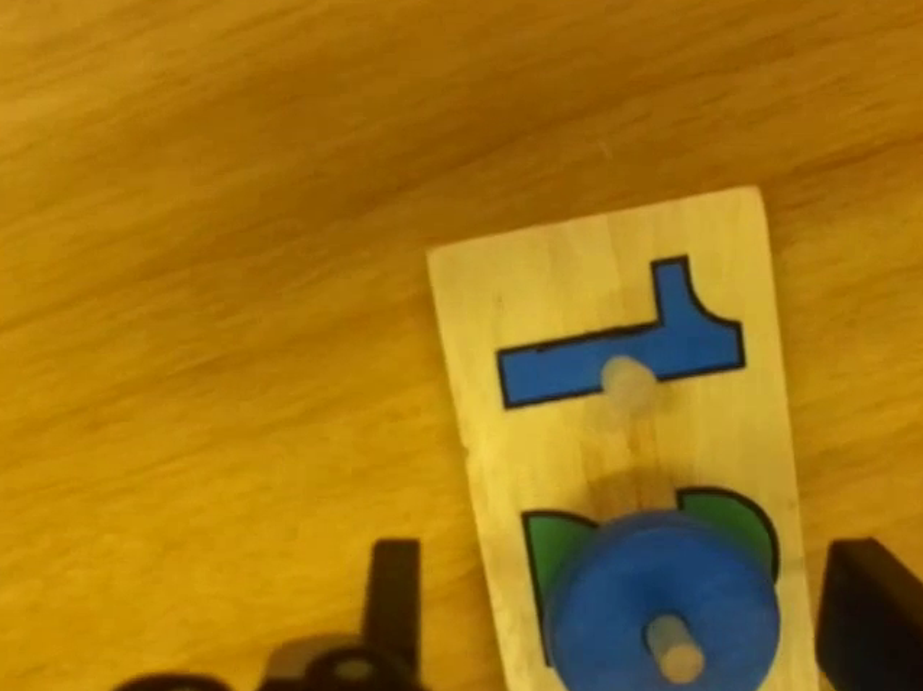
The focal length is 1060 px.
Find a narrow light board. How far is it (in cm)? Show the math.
Location: (640, 282)
Edges: (482, 550), (797, 505)
Apparent size = √((797 − 482)² + (550 − 505)²) = 318 px
Physical size ≈ 5.4 cm
Depth = focal length × physical size ÷ apparent size = 1060 × 5.4 ÷ 318 = 18.0 cm
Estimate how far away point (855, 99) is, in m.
0.17
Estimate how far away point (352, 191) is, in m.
0.17
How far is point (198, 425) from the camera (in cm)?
18.2
